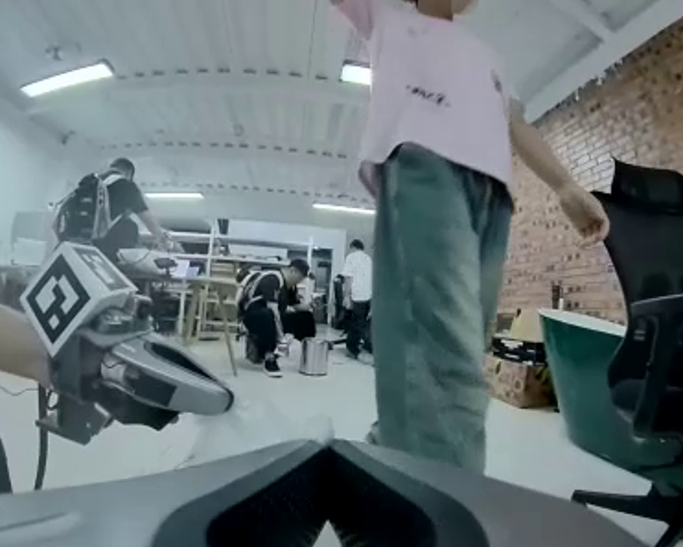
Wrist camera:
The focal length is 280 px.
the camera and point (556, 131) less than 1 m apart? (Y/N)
N.
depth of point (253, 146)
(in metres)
3.904 m.
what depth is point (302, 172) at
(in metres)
4.628 m.
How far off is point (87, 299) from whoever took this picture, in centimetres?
16.0 cm.
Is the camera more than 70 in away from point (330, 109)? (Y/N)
Y.
